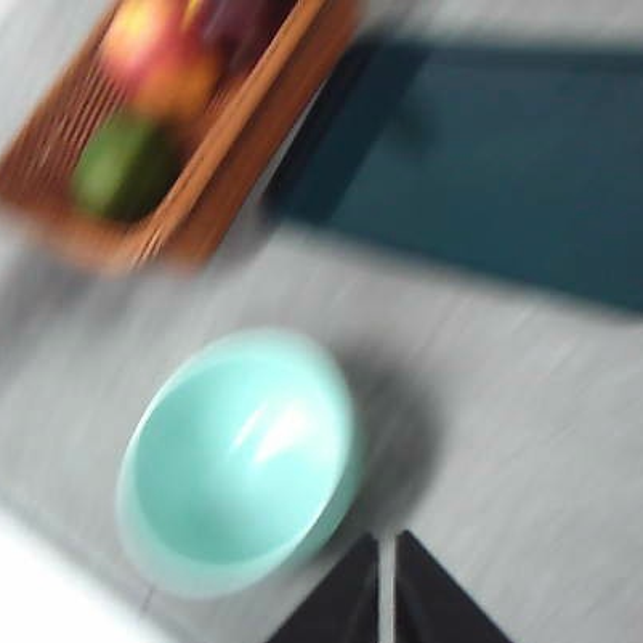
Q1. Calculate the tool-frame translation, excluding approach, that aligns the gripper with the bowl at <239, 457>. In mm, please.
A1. Left 79 mm, then down 109 mm.

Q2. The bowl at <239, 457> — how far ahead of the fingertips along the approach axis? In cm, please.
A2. 25 cm.

